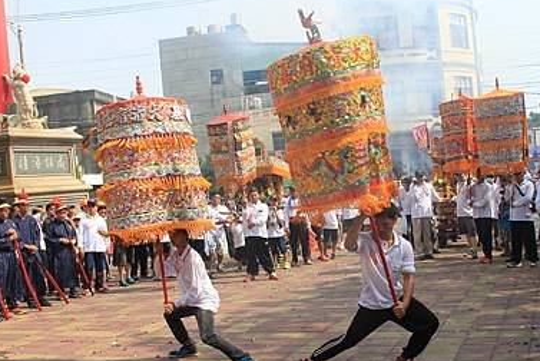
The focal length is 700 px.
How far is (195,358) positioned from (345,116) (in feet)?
9.63

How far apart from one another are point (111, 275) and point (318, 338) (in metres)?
10.7

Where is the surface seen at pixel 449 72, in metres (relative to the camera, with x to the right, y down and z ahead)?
(13.98, -8.42, 54.83)

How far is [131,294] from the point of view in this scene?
41.8 ft

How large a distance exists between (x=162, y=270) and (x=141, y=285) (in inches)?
277

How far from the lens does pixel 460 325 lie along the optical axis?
7.45 m

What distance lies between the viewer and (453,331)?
23.6 ft

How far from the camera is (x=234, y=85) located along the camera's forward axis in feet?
183

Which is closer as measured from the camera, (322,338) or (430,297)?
(322,338)

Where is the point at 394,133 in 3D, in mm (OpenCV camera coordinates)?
(8613, -3206, 48380)

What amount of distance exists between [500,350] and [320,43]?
3207mm

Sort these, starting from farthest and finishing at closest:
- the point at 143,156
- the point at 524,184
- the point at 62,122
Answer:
1. the point at 62,122
2. the point at 524,184
3. the point at 143,156

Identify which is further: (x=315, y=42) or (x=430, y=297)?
(x=430, y=297)

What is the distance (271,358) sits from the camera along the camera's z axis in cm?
676

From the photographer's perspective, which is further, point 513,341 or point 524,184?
point 524,184

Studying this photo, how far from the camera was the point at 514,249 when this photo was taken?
11.3 meters

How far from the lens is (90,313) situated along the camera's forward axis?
424 inches

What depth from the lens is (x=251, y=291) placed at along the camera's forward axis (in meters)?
11.8

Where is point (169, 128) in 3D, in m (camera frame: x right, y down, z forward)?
(-1.05, -0.55, 7.40)

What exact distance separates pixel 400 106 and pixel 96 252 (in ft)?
132

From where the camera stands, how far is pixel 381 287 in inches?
223

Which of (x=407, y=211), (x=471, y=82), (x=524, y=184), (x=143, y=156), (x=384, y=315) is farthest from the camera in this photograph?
(x=471, y=82)

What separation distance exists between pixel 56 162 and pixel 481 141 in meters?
9.21
